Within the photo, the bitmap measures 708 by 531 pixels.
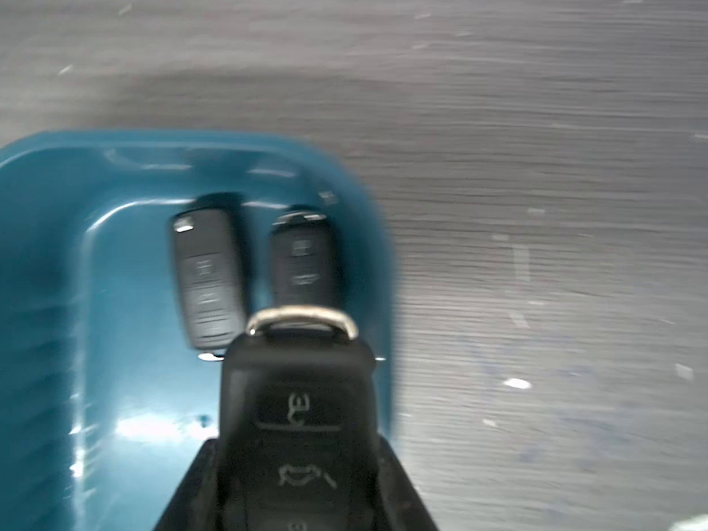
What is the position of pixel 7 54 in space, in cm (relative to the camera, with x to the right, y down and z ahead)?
(-18.1, -10.3, 17.2)

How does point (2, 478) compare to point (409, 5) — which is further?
point (409, 5)

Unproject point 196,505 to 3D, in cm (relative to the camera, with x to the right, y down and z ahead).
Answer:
(-2.9, 4.1, 7.0)

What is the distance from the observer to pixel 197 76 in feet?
0.593

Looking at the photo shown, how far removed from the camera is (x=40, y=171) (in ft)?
0.413

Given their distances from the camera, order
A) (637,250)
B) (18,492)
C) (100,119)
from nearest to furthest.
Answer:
(18,492), (100,119), (637,250)

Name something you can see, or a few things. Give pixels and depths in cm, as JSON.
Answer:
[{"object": "black car key", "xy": [296, 383], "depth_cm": 7.5}]

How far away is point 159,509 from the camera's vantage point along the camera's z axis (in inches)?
7.54

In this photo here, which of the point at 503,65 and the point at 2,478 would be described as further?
the point at 503,65

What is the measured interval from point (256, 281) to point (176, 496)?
111mm

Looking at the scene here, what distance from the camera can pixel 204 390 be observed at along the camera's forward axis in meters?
0.186

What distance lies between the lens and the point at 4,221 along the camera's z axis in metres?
0.130

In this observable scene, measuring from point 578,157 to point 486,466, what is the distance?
0.488ft

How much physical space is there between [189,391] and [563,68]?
0.773 feet

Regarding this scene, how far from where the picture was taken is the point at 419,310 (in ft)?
0.653

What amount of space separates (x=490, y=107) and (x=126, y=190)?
17.8 cm

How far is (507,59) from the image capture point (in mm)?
193

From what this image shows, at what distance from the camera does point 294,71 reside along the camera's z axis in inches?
7.27
